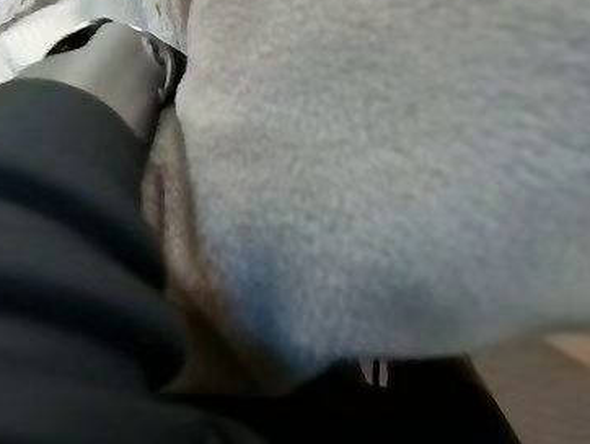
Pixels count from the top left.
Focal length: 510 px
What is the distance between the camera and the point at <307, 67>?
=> Roughly 3 inches from the viewpoint.
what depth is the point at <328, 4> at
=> About 3 inches from the camera.
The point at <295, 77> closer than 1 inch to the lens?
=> Nope
